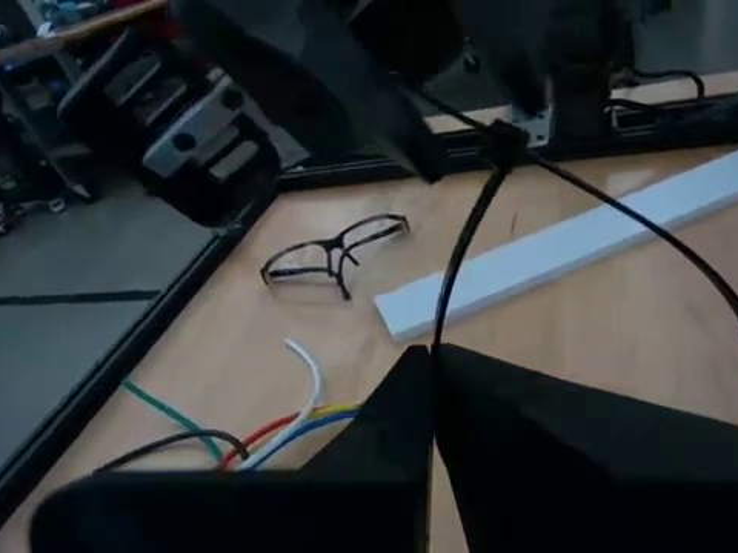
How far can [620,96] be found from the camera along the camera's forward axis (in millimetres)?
541

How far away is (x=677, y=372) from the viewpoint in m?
0.276

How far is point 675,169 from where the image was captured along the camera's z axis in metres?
0.436

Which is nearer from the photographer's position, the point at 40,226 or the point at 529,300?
the point at 529,300

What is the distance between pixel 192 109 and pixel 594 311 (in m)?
0.283

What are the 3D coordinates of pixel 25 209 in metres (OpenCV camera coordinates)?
(-2.398, -0.466, 3.572)

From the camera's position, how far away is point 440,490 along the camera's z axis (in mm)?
260

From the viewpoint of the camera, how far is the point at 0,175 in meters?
3.446

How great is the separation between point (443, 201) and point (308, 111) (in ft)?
1.248

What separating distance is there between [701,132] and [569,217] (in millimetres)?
164

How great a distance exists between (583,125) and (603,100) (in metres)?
0.028

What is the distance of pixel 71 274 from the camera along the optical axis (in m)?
2.603

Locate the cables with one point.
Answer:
[274, 426]

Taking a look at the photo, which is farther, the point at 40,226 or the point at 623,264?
the point at 40,226

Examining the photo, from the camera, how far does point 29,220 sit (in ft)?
11.457

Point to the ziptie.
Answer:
[457,263]

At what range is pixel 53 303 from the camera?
2.425 m

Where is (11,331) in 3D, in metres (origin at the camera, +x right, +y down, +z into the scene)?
(-1.623, 0.250, 2.320)

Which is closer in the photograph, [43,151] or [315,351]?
[315,351]
